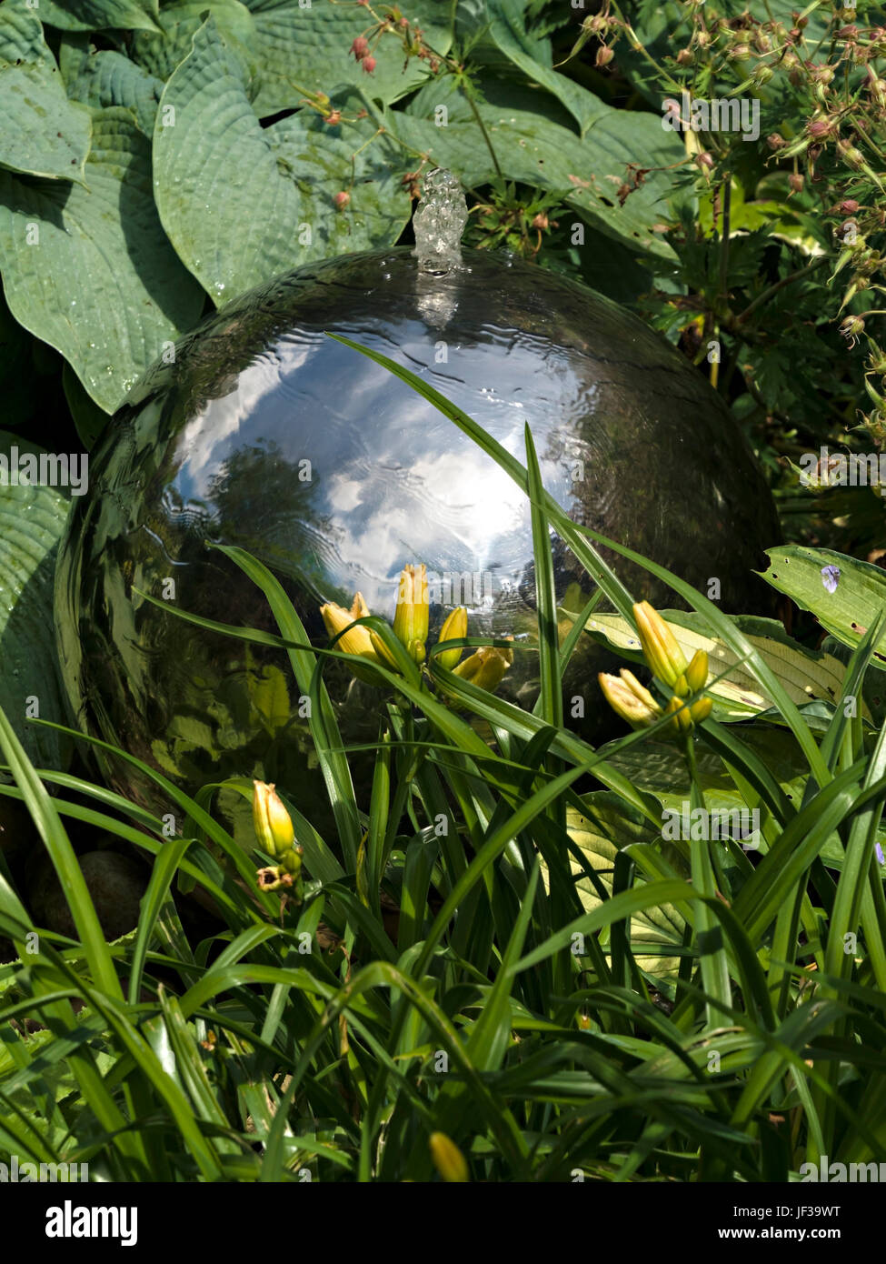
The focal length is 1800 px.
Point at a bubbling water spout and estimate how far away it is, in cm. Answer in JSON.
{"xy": [440, 223], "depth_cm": 120.9}
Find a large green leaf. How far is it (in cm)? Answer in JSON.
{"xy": [550, 157], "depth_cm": 149.0}
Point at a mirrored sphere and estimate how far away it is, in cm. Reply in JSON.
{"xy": [381, 501], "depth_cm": 109.3}
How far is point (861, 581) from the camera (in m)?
1.090
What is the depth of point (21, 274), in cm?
136.6
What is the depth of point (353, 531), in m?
1.091
